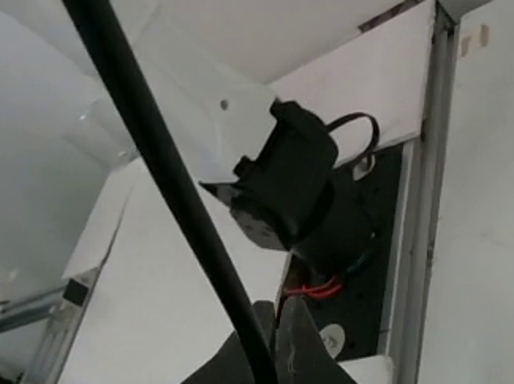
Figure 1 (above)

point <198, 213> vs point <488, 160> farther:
Point <488, 160>
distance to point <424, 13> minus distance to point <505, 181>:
199 millimetres
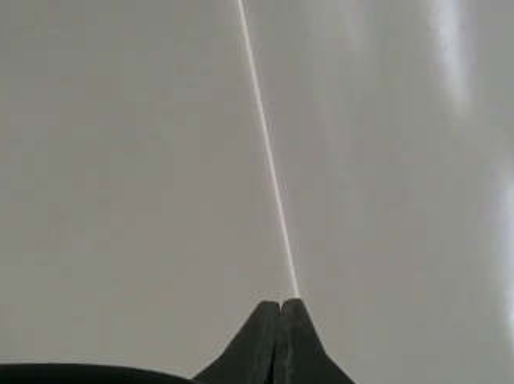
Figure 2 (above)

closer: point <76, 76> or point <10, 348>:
Point <76, 76>
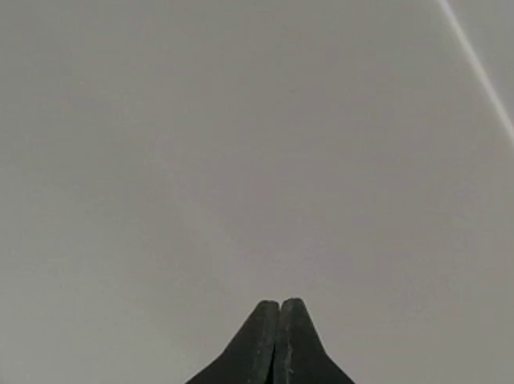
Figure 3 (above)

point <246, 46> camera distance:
462 millimetres
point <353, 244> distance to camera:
498 millimetres
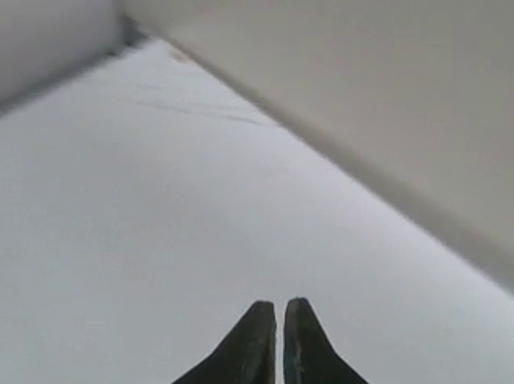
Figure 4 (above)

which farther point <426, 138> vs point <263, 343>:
Point <426, 138>
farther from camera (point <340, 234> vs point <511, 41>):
Point <340, 234>
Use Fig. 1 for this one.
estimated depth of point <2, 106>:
1062 millimetres
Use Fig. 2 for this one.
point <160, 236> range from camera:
542 millimetres
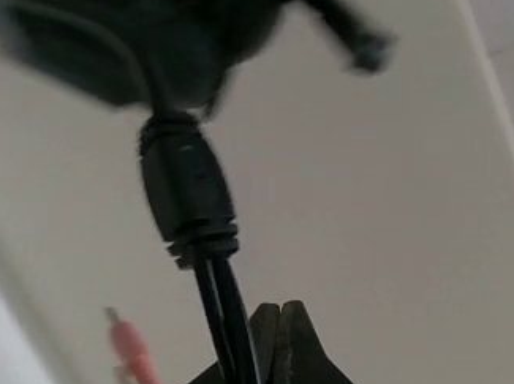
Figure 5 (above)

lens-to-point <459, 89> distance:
520 millimetres
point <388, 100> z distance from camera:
537 millimetres
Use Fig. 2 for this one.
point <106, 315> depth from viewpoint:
563 millimetres
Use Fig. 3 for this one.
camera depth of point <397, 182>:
475 millimetres
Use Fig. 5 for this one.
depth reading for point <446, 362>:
606 millimetres
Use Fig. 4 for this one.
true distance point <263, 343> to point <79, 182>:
625 millimetres
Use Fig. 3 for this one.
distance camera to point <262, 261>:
518 millimetres
